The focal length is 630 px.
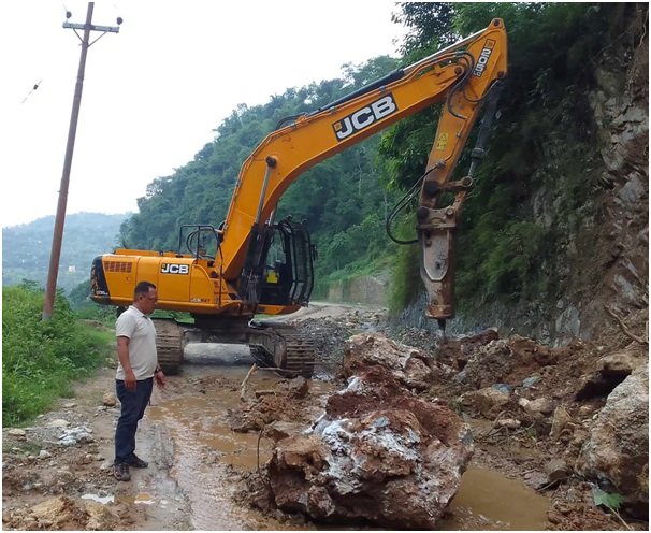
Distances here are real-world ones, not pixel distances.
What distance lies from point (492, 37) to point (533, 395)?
15.7 feet

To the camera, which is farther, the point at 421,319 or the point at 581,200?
the point at 421,319

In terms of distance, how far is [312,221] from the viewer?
52281mm

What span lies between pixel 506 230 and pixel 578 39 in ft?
10.6

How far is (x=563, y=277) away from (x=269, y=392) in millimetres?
4783

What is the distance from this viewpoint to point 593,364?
6668 mm

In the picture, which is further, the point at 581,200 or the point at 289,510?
the point at 581,200

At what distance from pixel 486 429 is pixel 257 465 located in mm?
2558

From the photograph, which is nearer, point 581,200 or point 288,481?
point 288,481

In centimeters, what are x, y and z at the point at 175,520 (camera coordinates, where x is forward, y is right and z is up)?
(398, -94, -160)

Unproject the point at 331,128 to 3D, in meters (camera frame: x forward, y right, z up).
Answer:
(9.06, 0.08, 1.98)

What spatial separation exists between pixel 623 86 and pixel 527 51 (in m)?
2.66

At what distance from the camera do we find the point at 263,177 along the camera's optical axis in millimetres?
9352

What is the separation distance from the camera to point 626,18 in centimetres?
881

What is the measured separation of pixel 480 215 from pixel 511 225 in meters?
1.47

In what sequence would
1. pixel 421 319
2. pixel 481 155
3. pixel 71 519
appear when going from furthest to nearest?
pixel 421 319
pixel 481 155
pixel 71 519

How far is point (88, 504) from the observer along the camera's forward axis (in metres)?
3.92

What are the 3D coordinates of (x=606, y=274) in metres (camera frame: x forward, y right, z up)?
(8.45, 3.75, -0.11)

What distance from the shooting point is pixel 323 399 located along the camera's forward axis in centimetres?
790

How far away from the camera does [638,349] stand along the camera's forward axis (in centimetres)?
590

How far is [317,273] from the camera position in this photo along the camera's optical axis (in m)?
46.2

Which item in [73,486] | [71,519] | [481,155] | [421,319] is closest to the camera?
[71,519]

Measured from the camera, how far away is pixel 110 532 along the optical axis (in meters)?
3.58
